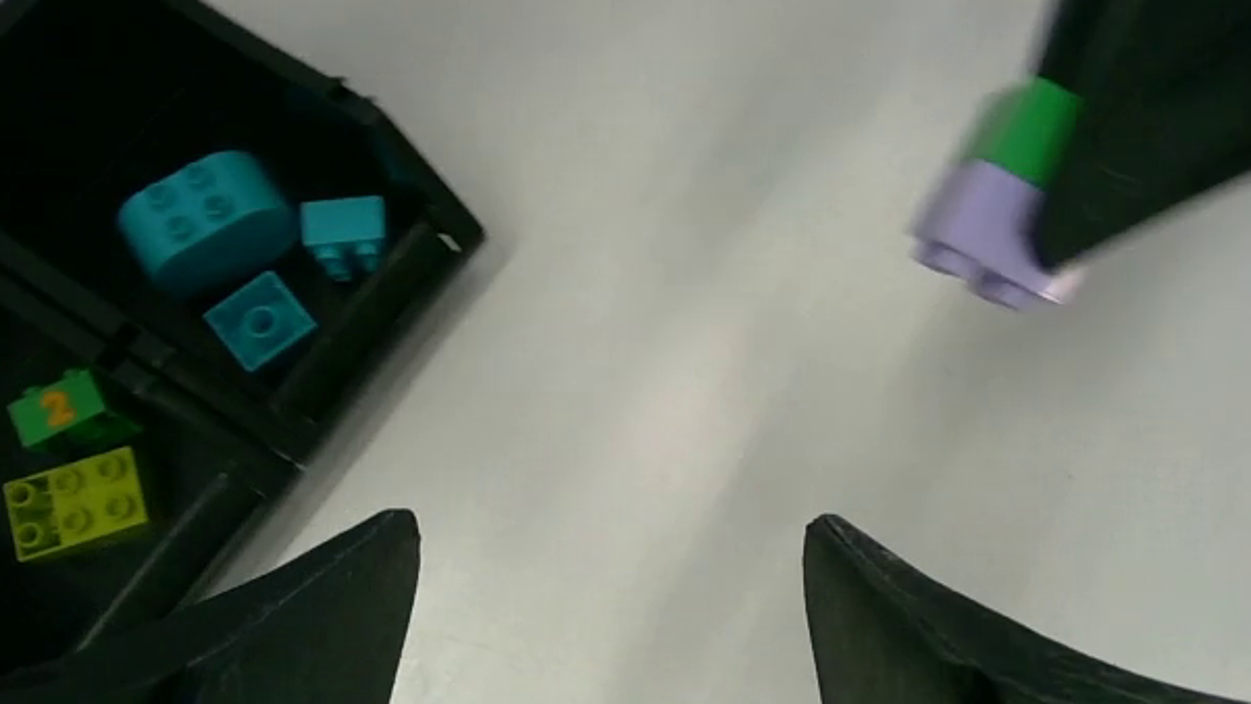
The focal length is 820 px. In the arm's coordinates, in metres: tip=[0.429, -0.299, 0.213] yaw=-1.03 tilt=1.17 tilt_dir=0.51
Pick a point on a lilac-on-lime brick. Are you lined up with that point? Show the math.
Lilac-on-lime brick: at (973, 238)
Where the gripper would land if it went straight down: (587, 610)
Error right in the image ~ 0.080 m
Error up in the image ~ 0.067 m
Image right, in the arm's axes = (cos(yaw), sin(yaw)) = (cos(-1.03), sin(-1.03)) = (0.515, -0.857)
Image up, in the arm's axes = (-sin(yaw), cos(yaw)) = (0.857, 0.515)
Move = error right * image right + error up * image up = 0.080 * (0.515, -0.857) + 0.067 * (0.857, 0.515) = (0.099, -0.034) m
Goal = tip + move = (0.429, -0.299) + (0.099, -0.034) = (0.528, -0.333) m
Length of the move = sqrt(0.099**2 + (-0.034)**2) = 0.105 m
Lined up (within 0.02 m)? 0.105 >= 0.02, so no
